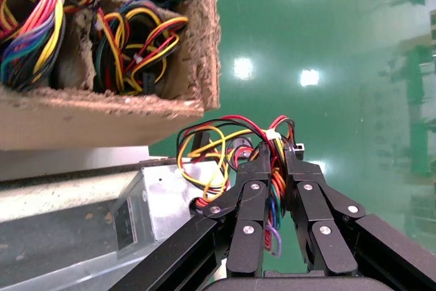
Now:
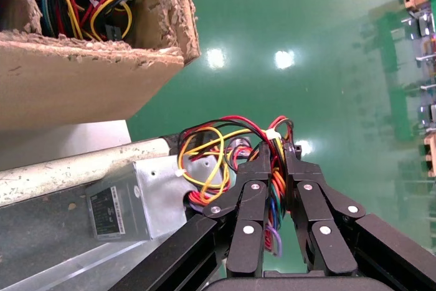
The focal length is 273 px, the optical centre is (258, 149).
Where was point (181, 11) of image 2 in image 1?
[208, 69]
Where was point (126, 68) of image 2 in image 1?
[154, 118]
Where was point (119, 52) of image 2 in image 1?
[151, 106]
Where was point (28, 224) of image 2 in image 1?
[50, 227]
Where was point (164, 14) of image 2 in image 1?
[193, 69]
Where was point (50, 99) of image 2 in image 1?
[88, 134]
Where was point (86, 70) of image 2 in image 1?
[122, 119]
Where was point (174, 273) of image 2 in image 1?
on the gripper
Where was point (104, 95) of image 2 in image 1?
[133, 132]
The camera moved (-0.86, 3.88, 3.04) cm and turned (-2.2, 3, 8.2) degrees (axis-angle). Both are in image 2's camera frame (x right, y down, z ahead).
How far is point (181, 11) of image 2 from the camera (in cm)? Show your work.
Same point in image 1: (208, 69)
Lens distortion: small
Without the rotation = (208, 69) rotated by (2.2, -3, -8.2) degrees = (180, 66)
Disparity in y = 66 - 11 = 55 px
Pixels from centre = 66 - 149 = -83 px
Depth = (focal length * move down - pixels from centre * move ahead) / disparity = (273 * 3.88 - (-83) * 3.04) / 55 = (1059.24 - (-252.32)) / 55 = 1311.56 / 55 = 23.8 cm
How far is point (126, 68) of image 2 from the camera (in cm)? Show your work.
Same point in image 1: (154, 118)
Lens distortion: small
Without the rotation = (154, 118) rotated by (2.2, -3, -8.2) degrees = (133, 123)
Disparity in y = 123 - 68 = 55 px
Pixels from centre = 123 - 149 = -26 px
Depth = (focal length * move down - pixels from centre * move ahead) / disparity = (273 * 3.88 - (-26) * 3.04) / 55 = (1059.24 - (-79.04)) / 55 = 1138.28 / 55 = 20.7 cm
